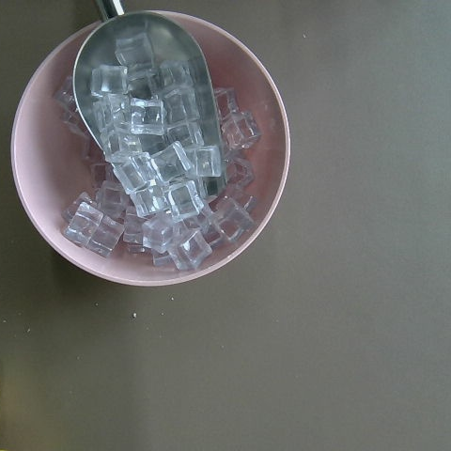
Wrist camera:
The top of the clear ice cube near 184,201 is 3 inches above the work surface.
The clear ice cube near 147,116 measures 1 inch across.
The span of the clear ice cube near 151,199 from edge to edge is 1 inch.
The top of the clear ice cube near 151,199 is 3 inches above the work surface.
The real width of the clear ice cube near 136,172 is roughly 1 inch.
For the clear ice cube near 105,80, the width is 1 inch.
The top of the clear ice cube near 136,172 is 3 inches above the work surface.
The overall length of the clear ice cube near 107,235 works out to 1 inch.
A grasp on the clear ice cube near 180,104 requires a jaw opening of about 1 inch.
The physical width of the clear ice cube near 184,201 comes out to 1 inch.
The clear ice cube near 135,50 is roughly 1 inch across.
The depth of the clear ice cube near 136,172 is 13 inches.
